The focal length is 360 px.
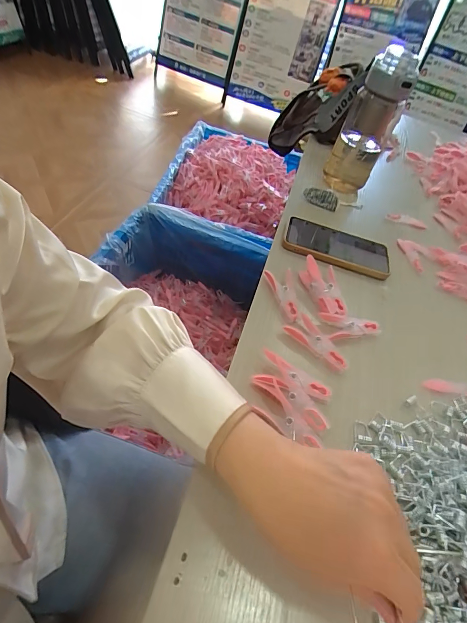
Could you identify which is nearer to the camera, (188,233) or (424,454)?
(424,454)

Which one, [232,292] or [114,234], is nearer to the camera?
[114,234]

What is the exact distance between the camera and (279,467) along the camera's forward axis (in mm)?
234

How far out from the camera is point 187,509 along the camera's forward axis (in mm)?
277

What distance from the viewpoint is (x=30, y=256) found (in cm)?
26.4

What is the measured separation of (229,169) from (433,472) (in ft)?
3.585

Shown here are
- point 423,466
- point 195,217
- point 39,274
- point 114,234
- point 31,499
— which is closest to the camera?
point 39,274

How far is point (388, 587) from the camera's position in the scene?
0.199 meters

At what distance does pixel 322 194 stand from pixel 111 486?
1.714 ft

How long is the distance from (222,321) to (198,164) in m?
0.557

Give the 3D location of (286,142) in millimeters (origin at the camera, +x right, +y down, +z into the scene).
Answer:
(128, -409, 878)

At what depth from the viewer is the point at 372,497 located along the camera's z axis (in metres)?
0.215

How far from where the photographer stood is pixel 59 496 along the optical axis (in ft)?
1.336

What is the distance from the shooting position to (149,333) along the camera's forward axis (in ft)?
0.980

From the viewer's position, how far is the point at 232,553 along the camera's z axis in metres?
0.269

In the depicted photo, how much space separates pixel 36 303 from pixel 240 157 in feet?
3.889

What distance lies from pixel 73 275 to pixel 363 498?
0.860 ft

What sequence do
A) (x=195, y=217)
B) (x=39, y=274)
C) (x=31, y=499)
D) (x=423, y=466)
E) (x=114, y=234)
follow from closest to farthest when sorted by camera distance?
(x=39, y=274), (x=423, y=466), (x=31, y=499), (x=114, y=234), (x=195, y=217)

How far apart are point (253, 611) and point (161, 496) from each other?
0.785 feet

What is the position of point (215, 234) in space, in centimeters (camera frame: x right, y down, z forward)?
(-5.0, -21.4, 101.3)

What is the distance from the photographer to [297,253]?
50.5 centimetres

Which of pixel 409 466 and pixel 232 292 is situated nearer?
pixel 409 466

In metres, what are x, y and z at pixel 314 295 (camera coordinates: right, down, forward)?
(0.099, -0.020, 0.446)
